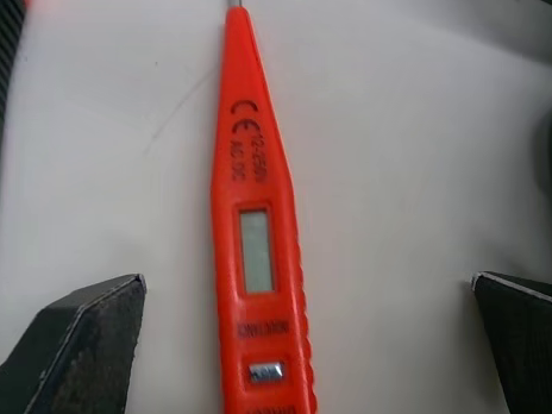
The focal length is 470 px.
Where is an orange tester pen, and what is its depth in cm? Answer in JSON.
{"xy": [261, 271], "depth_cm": 9.3}
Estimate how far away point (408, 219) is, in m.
0.105
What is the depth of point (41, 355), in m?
0.062
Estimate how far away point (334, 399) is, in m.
0.092
